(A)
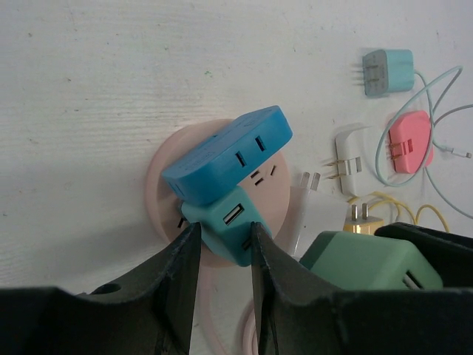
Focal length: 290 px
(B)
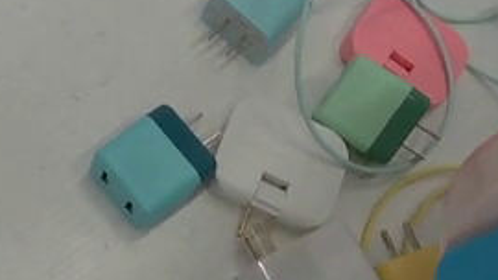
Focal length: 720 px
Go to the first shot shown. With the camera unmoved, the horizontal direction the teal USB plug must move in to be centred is left.
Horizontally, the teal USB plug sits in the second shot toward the left.
